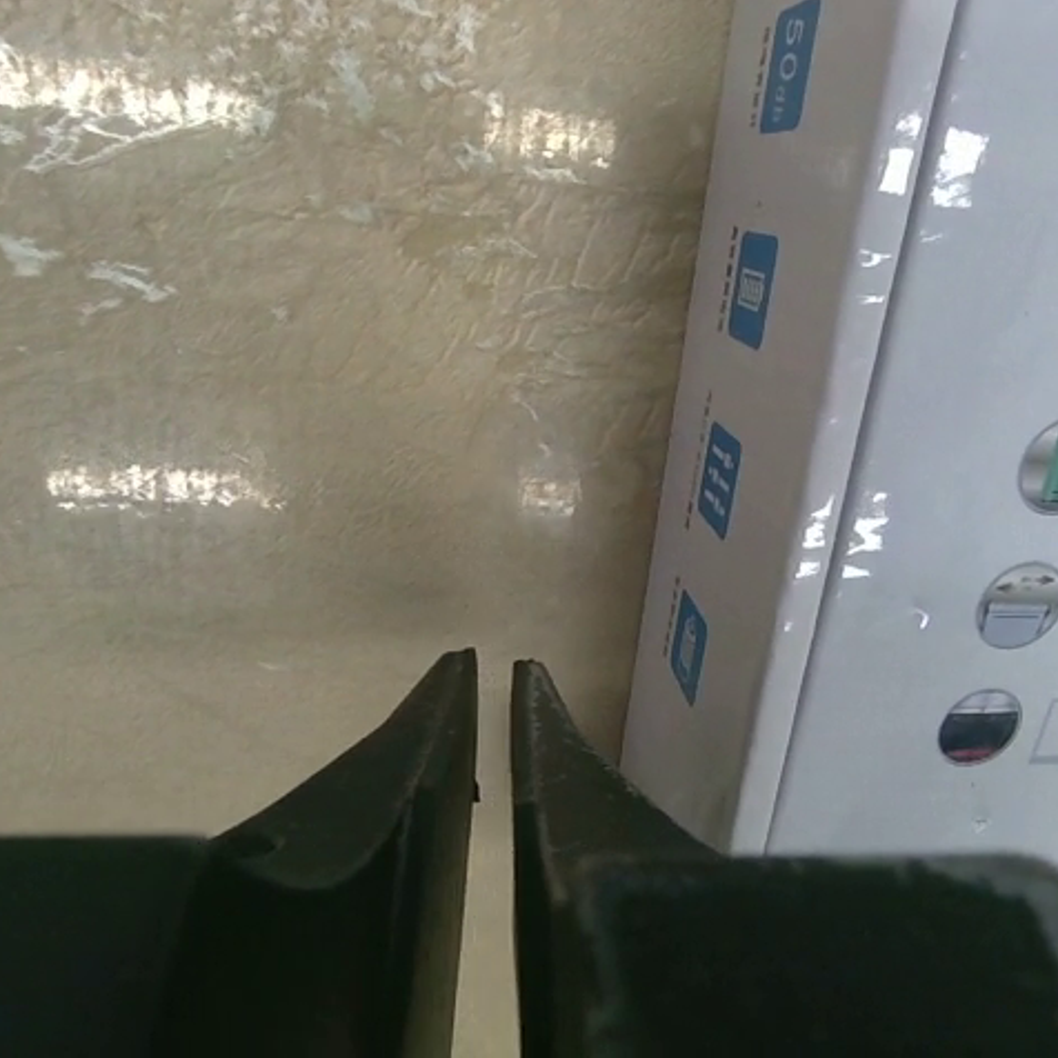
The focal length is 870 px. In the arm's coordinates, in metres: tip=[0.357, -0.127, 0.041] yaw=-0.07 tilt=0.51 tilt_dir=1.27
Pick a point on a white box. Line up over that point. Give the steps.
White box: at (939, 625)
Going straight down, the gripper lands at: (480, 607)
Offset right in the picture ≈ 0.058 m
Offset up in the picture ≈ 0.022 m (measured in the arm's xy plane; from this camera angle, the point appears below the landing spot)
Picture right, in the arm's axes = (cos(yaw), sin(yaw)) = (cos(-0.07), sin(-0.07)) = (0.998, -0.070)
Picture up, in the arm's axes = (-sin(yaw), cos(yaw)) = (0.070, 0.998)
Move = offset right * picture right + offset up * picture up = 0.058 * (0.998, -0.070) + 0.022 * (0.070, 0.998) = (0.059, 0.018) m
Goal = tip + move = (0.357, -0.127) + (0.059, 0.018) = (0.416, -0.109) m
Length of the move = sqrt(0.059^2 + 0.018^2) = 0.062 m
Lined up to begin with (within 0.02 m)? 0.062 >= 0.02, so no
